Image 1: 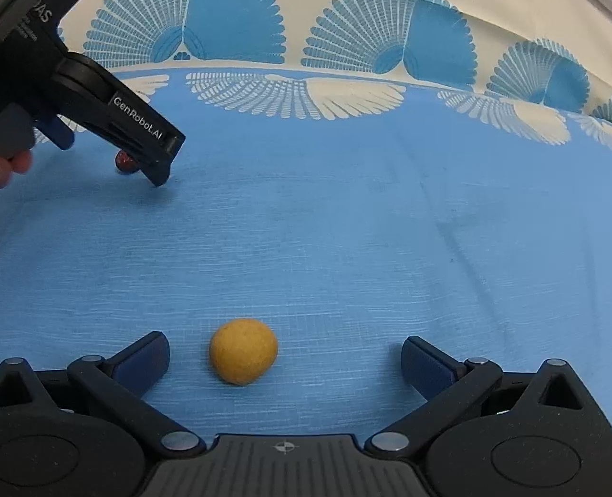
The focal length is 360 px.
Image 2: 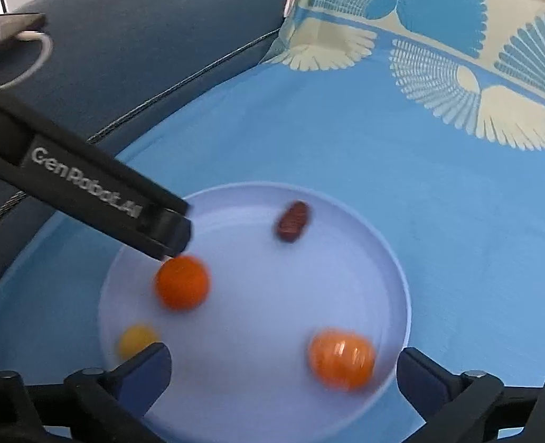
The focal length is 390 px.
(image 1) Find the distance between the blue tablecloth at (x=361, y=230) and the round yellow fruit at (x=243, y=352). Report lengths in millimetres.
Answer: About 110 mm
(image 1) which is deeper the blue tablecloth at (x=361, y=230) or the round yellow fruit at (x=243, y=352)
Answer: The blue tablecloth
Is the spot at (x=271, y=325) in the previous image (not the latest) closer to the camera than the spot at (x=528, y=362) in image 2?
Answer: Yes
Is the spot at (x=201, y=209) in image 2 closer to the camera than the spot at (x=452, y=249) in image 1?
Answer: No
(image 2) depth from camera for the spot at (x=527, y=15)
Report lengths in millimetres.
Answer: About 398 mm
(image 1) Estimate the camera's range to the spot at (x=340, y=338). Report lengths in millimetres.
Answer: About 151 mm
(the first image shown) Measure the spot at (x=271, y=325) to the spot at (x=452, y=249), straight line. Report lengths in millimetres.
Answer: About 118 mm
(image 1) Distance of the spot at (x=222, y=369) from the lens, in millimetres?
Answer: About 126 mm
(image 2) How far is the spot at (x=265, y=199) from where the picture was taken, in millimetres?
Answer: About 305 mm
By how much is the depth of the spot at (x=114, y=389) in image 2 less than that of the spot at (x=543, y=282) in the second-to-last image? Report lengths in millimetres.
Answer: 94 mm
